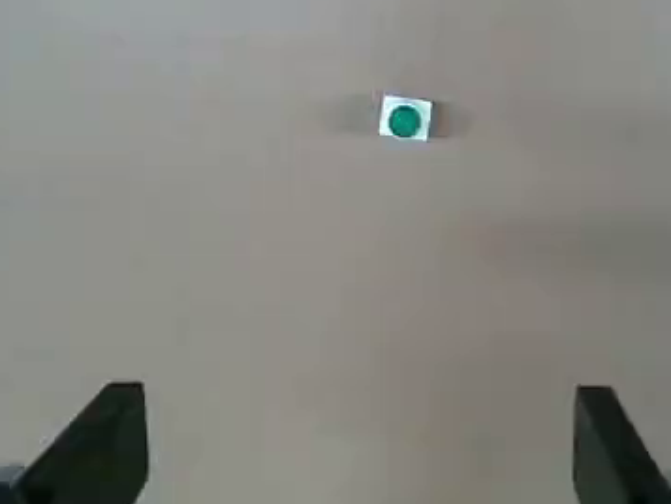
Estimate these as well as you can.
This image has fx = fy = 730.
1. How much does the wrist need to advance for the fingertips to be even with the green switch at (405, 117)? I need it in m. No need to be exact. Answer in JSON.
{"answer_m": 0.39}
